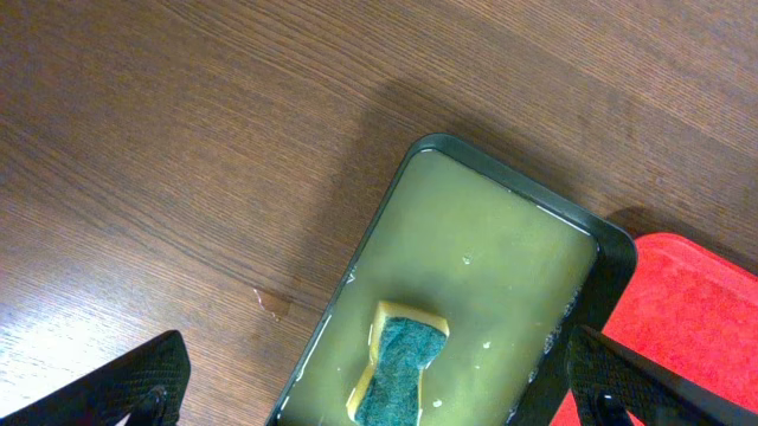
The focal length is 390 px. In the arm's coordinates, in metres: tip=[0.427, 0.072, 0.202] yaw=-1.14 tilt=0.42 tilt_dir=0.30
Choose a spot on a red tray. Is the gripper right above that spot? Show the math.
Red tray: pixel (682, 320)
Spot straight below the gripper: (363, 247)
Error right in the image ≈ 0.274 m
Error up in the image ≈ -0.064 m
Image right, in the arm's axes = (cos(yaw), sin(yaw)) = (cos(-1.14), sin(-1.14)) = (0.418, -0.909)
Image up, in the arm's axes = (-sin(yaw), cos(yaw)) = (0.909, 0.418)
Move = error right × image right + error up × image up = 0.274 × (0.418, -0.909) + (-0.064) × (0.909, 0.418) = (0.056, -0.276) m
New position = tip + move = (0.427, 0.072) + (0.056, -0.276) = (0.483, -0.204) m
Length of the move = √(0.056² + (-0.276)²) = 0.282 m
Lined up (within 0.02 m)? 0.282 ≥ 0.02, so no
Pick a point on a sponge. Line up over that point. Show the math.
Sponge: pixel (409, 331)
Spot straight below the gripper: (363, 247)
Error right in the image ≈ 0.035 m
Error up in the image ≈ -0.061 m
Image right, in the arm's axes = (cos(yaw), sin(yaw)) = (cos(-1.14), sin(-1.14)) = (0.418, -0.909)
Image up, in the arm's axes = (-sin(yaw), cos(yaw)) = (0.909, 0.418)
Move = error right × image right + error up × image up = 0.035 × (0.418, -0.909) + (-0.061) × (0.909, 0.418) = (-0.041, -0.057) m
New position = tip + move = (0.427, 0.072) + (-0.041, -0.057) = (0.386, 0.015) m
Length of the move = √((-0.041)² + (-0.057)²) = 0.070 m
Lined up to begin with (within 0.02 m)? 0.070 ≥ 0.02, so no
